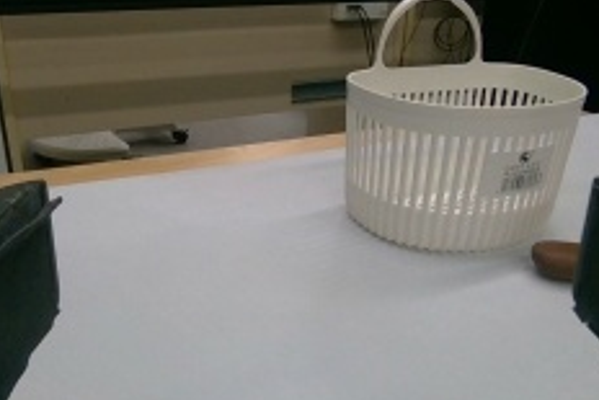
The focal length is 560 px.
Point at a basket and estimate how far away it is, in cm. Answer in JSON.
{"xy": [460, 130], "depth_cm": 32.5}
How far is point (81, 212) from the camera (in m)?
0.415
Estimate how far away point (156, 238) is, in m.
0.381
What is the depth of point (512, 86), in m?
0.428
